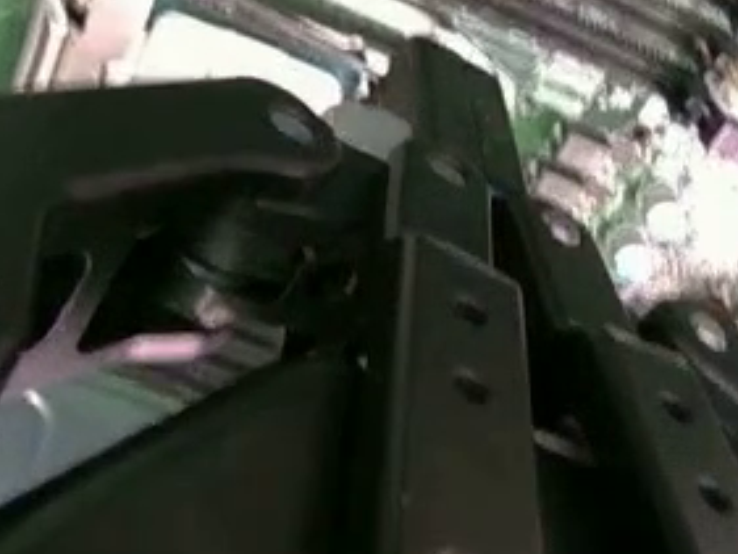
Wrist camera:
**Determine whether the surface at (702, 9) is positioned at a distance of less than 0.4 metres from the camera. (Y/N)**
Y

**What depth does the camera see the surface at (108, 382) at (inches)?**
10.7 inches or so.

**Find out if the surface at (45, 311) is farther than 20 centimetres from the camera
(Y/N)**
N

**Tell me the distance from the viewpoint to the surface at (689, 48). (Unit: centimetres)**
Roughly 19.7 centimetres from the viewpoint.

